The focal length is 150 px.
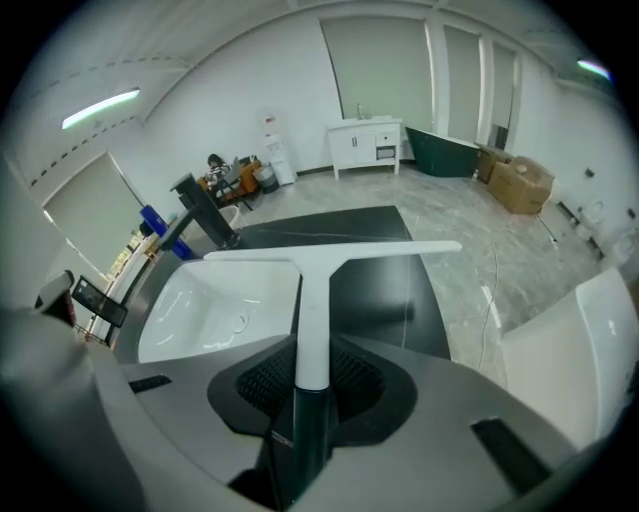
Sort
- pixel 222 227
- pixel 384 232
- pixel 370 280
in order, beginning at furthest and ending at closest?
pixel 222 227 > pixel 384 232 > pixel 370 280

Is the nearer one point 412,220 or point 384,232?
point 384,232

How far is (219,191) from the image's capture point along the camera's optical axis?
72.40 inches

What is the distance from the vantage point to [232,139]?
6.756 ft

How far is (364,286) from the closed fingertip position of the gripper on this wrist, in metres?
0.12

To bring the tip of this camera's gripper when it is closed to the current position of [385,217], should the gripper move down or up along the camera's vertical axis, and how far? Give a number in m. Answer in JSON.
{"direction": "up", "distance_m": 0.135}

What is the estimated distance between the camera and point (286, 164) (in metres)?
2.18

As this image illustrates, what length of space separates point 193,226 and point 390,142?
3.57m

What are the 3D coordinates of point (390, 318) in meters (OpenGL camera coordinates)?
(0.089, -0.070, -0.165)

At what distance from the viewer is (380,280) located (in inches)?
7.80

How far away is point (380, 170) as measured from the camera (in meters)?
2.07

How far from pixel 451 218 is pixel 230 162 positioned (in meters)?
3.59

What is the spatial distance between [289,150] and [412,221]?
2271 millimetres

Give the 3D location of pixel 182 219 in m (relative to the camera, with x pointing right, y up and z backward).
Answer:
(-0.259, 0.078, -0.228)

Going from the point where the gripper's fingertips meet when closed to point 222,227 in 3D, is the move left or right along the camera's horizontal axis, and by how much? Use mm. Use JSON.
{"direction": "left", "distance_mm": 215}

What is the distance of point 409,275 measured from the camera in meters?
0.19

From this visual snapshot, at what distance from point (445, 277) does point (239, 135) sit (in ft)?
11.24

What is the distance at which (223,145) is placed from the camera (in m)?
2.13

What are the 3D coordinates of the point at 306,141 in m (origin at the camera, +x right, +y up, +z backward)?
(-0.184, 1.951, -2.105)

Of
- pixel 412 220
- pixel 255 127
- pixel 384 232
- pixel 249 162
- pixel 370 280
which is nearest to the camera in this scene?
pixel 370 280

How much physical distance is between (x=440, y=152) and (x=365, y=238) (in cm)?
239.6

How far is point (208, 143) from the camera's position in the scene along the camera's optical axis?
2.06 meters

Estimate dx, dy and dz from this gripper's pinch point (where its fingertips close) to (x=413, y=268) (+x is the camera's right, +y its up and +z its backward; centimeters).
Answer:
(14.7, 4.1, -9.0)

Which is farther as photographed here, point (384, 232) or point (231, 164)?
point (231, 164)

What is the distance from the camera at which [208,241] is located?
1.286 feet

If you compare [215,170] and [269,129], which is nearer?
[269,129]

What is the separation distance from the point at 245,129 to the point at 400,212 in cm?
276.0
